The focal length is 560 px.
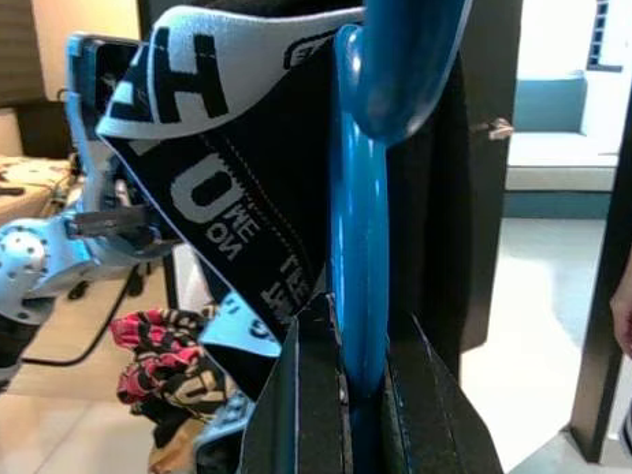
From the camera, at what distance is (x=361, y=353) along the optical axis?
0.078 metres

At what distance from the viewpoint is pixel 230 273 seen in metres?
0.144

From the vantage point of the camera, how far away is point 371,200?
0.079 meters

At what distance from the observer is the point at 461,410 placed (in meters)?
0.073

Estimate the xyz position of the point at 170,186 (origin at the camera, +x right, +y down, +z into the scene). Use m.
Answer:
(-0.035, -0.012, 0.132)

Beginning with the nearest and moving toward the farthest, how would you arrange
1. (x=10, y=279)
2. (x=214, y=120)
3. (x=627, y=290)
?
(x=214, y=120)
(x=10, y=279)
(x=627, y=290)

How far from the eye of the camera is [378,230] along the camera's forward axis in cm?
8.0

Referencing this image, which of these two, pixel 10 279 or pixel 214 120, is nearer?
pixel 214 120

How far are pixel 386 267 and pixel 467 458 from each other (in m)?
0.028

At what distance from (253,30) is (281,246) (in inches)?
2.32

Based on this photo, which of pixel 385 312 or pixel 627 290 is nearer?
pixel 385 312

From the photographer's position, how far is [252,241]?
0.469ft

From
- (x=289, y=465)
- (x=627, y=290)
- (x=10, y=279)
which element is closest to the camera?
(x=289, y=465)

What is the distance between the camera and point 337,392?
0.238 feet

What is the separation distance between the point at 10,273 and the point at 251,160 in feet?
0.924

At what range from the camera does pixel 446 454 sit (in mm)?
67

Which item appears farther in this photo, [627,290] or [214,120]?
[627,290]

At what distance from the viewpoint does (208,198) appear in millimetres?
136

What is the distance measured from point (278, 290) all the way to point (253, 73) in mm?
60

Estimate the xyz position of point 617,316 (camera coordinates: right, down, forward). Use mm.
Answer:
(420, 111, 772)

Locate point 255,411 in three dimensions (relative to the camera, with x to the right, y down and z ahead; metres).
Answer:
(-0.008, 0.024, 0.075)

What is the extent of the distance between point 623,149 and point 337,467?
1.266 m

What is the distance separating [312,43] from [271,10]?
0.52 inches
